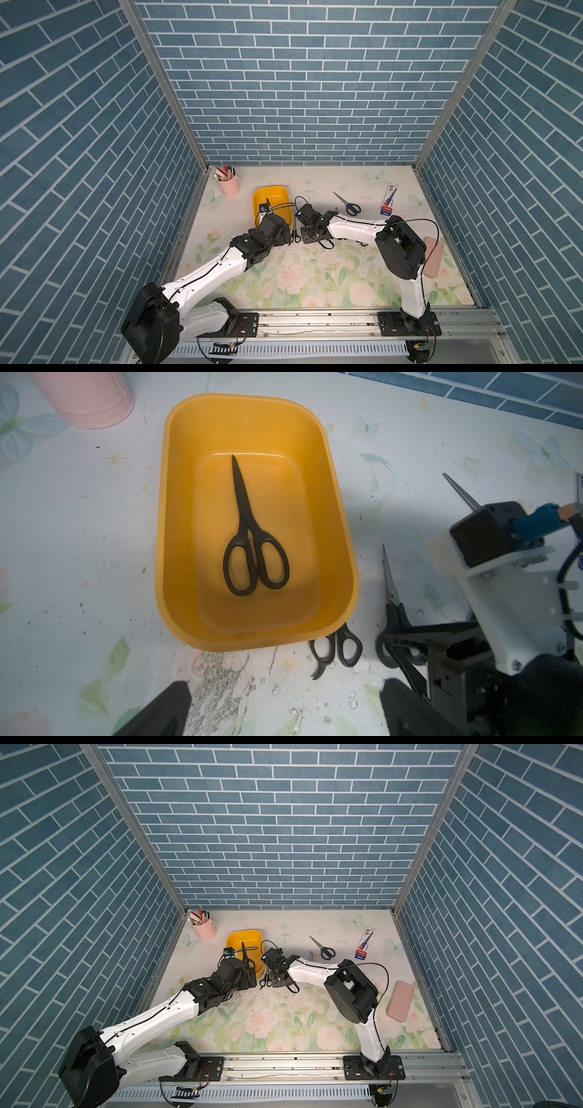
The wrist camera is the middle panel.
Distance from the claw tips to the yellow storage box at column 161, row 523 is estimated at 14.6 centimeters.
